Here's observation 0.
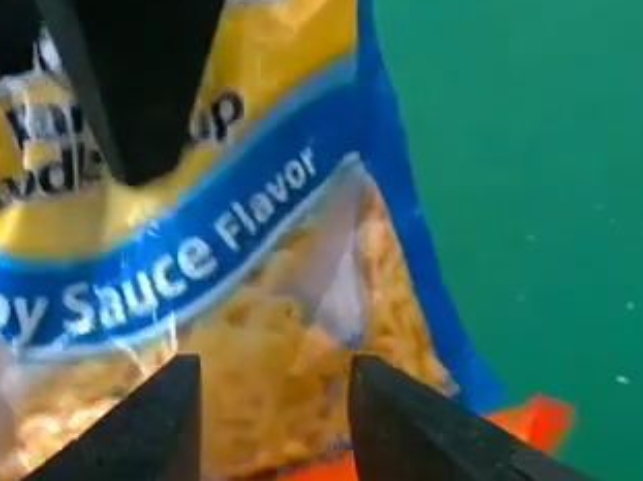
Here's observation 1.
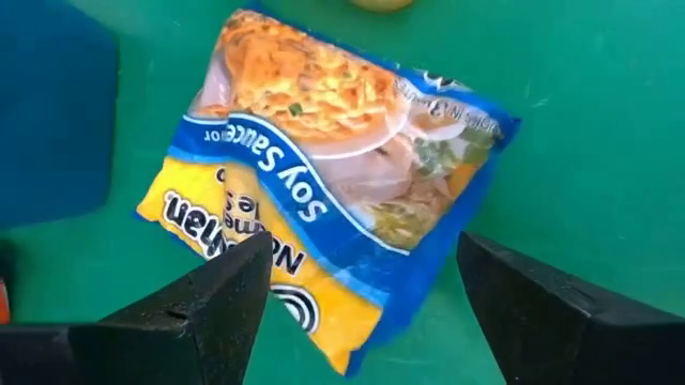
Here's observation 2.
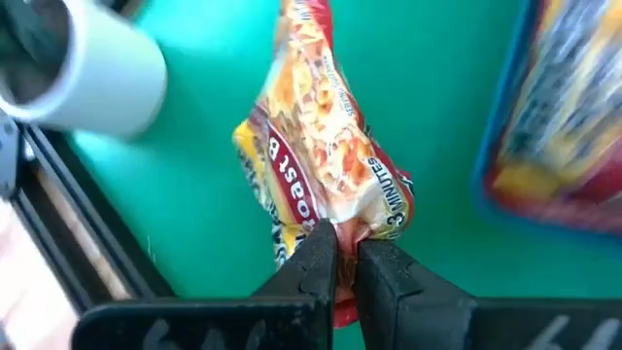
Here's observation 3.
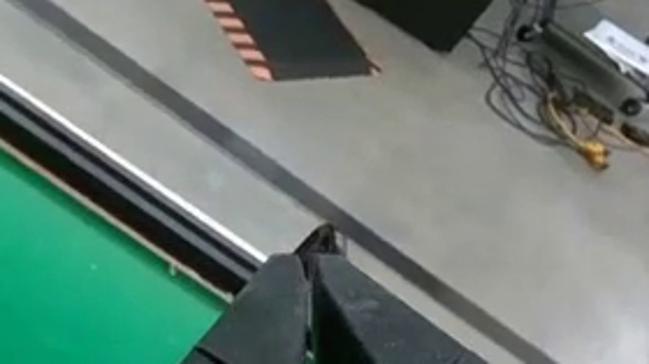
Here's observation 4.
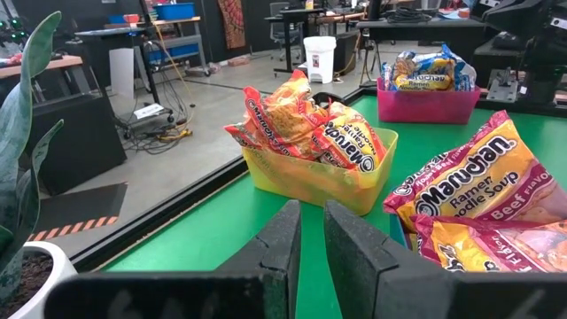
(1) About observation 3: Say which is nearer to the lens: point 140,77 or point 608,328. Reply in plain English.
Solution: Point 140,77 is nearer.
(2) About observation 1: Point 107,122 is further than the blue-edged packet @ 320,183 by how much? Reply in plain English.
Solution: 8.6 cm farther.
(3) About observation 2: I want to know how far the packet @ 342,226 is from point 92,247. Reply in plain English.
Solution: The distance is about 28.1 cm.
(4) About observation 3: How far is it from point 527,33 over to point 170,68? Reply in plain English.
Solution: Approximately 165.8 cm.
